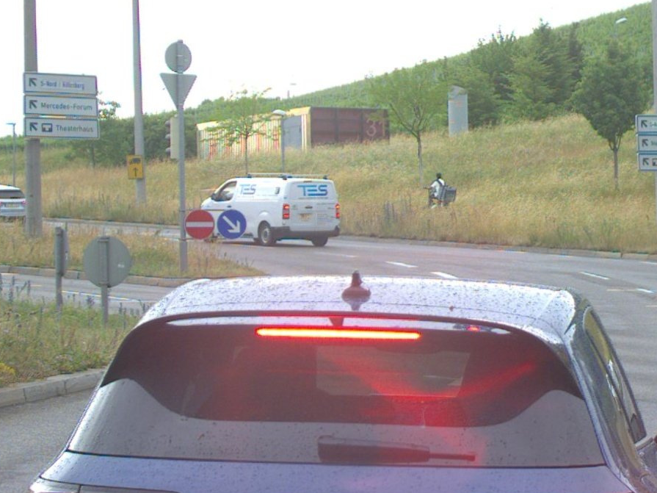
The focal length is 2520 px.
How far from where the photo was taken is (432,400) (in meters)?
5.76

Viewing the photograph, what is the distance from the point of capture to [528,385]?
229 inches

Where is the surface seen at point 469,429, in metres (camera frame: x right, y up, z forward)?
(0.33, -0.42, 5.81)

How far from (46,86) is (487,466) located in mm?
54058

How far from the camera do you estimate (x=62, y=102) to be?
59884 millimetres

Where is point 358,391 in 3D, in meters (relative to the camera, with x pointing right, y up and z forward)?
(0.07, -0.33, 5.79)

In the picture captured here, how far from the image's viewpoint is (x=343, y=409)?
5842mm

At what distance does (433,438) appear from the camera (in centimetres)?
582

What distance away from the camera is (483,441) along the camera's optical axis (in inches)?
230

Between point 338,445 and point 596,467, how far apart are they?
589 mm

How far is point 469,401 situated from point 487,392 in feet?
0.15

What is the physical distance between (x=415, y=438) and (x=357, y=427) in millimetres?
136

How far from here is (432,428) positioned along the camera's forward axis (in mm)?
5817

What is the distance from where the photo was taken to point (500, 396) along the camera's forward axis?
591 cm

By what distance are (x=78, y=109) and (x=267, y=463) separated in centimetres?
5470

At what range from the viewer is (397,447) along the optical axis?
581cm

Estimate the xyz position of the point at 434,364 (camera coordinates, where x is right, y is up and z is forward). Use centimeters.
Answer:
(25, -27, 584)
